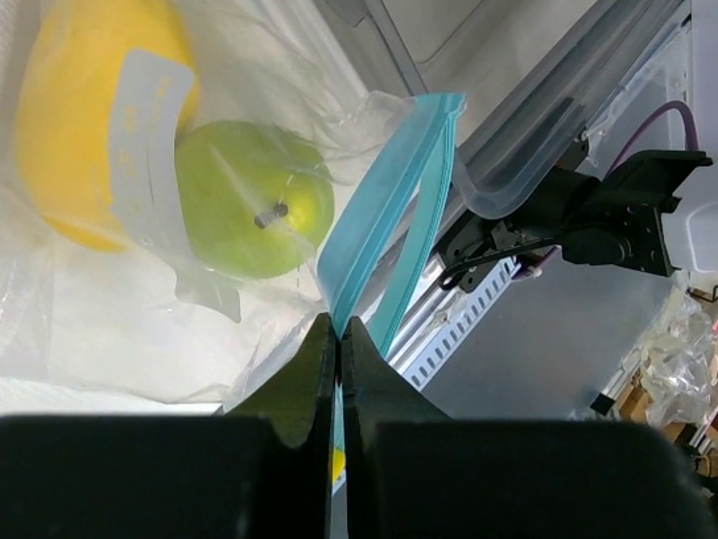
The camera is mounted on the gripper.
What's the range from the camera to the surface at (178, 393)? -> The z-distance from the camera to the surface at (178, 393) is 12.9 inches.
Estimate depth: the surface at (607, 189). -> The camera sees the surface at (607, 189) at a depth of 14.9 inches.
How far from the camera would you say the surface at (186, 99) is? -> Along the camera's viewing axis, the surface at (186, 99) is 10.3 inches out.
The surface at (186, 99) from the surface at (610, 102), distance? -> The segment joining the surface at (186, 99) and the surface at (610, 102) has a length of 17.1 inches.
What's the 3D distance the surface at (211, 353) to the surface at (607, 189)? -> Measured in 3D, the distance from the surface at (211, 353) to the surface at (607, 189) is 12.0 inches.
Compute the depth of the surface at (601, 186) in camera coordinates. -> The estimated depth of the surface at (601, 186) from the camera is 15.3 inches.
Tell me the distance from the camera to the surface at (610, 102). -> From the viewpoint of this photo, the surface at (610, 102) is 20.3 inches away.
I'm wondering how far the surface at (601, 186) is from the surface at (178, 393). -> Taking depth into account, the surface at (178, 393) and the surface at (601, 186) are 13.2 inches apart.
